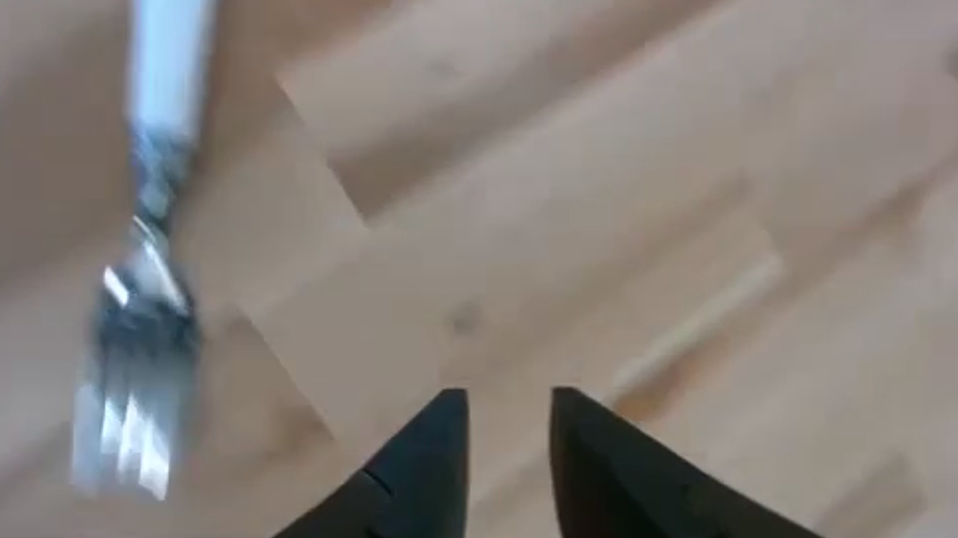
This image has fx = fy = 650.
For the fingers to line up with the white-handled fork near (147, 203), the hand should shift 8.7 cm to the left.
The range from the camera to the white-handled fork near (147, 203) is 15.8 cm.
